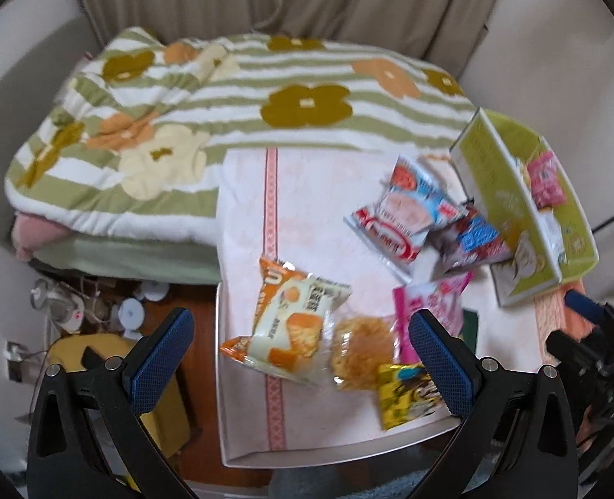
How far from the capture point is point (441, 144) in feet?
2.25

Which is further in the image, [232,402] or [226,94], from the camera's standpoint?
[226,94]

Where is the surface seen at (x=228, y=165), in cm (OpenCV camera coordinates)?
(-11.5, -12.4, 34.6)

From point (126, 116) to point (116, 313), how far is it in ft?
2.42

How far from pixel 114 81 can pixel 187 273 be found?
2.542 ft

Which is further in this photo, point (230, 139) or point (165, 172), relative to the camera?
point (230, 139)

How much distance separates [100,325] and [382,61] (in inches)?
60.80

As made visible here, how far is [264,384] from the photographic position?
9.59 inches

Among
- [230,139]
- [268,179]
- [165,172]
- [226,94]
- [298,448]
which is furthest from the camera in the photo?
[226,94]

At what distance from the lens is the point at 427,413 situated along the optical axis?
0.22 meters

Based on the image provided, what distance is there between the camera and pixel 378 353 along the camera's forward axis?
239 millimetres

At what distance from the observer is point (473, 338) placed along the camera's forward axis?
28.2 centimetres

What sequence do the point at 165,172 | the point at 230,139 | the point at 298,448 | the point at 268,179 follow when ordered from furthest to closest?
the point at 230,139 > the point at 165,172 > the point at 268,179 > the point at 298,448

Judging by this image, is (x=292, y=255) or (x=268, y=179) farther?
(x=268, y=179)

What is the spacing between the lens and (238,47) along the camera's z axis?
0.83 meters

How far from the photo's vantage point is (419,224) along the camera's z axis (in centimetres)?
26.5

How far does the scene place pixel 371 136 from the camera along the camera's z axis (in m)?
0.61

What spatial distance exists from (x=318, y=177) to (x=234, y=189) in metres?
0.12

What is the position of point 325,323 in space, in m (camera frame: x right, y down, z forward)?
(0.018, 0.069, 0.232)

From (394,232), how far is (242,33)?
1.37 metres

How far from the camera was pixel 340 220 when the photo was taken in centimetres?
33.4

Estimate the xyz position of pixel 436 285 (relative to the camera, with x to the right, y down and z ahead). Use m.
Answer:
(0.157, 0.045, 0.278)

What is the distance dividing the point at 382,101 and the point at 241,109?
1.445 ft
